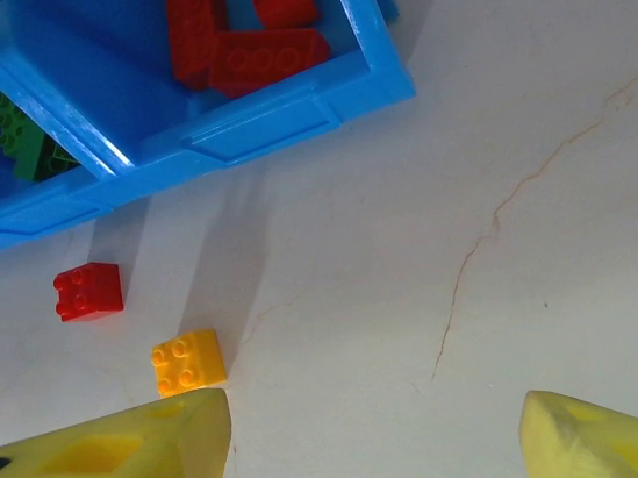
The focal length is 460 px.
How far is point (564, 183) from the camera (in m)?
0.214
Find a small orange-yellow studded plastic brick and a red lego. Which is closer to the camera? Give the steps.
Small orange-yellow studded plastic brick: pixel (187, 362), depth: about 25.0 cm
Red lego: pixel (88, 289), depth: about 28.0 cm
Depths: 25.0 < 28.0
Answer: small orange-yellow studded plastic brick
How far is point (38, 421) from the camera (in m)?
0.308
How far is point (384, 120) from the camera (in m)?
0.248
